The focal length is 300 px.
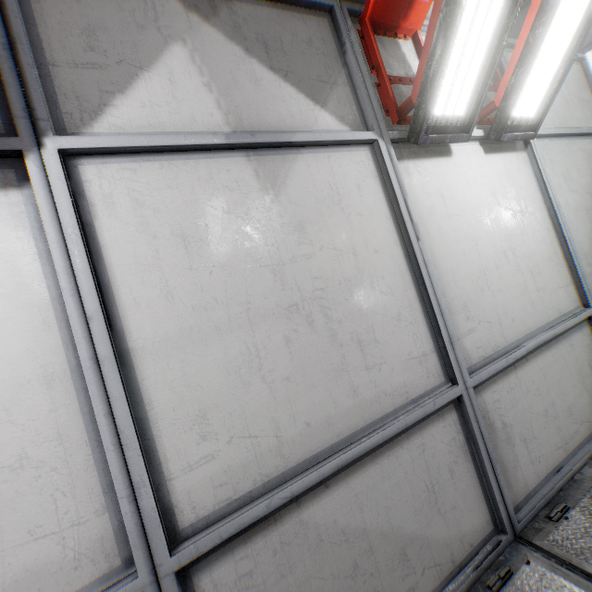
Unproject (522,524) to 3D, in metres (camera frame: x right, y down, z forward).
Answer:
(1.56, 1.58, 2.04)

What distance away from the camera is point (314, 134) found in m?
1.89

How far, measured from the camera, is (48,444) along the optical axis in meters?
1.17

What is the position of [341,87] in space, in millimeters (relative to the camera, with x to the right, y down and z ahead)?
(329, -1497, 2125)

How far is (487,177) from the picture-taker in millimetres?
2652

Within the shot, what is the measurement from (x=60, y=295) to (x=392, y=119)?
2.42 meters

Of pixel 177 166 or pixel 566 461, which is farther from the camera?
pixel 566 461

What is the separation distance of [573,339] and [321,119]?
3.01 meters

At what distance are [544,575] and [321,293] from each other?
2.10 meters

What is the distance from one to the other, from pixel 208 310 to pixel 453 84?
2289 millimetres

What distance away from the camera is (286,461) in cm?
153

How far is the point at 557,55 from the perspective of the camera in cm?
239

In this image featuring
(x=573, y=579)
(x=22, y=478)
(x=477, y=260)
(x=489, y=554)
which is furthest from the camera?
(x=477, y=260)

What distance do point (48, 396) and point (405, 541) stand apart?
200 cm

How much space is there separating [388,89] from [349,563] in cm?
308

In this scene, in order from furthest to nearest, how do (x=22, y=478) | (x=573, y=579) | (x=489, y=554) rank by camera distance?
(x=489, y=554), (x=573, y=579), (x=22, y=478)

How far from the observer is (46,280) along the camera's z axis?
1.26 metres

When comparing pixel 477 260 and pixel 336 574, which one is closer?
pixel 336 574

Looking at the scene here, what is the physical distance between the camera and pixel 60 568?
1126mm

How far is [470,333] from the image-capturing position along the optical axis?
7.32ft

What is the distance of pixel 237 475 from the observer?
1426 mm

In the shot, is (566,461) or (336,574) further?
(566,461)

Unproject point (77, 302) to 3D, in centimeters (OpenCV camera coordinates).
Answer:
(-92, 3, 124)
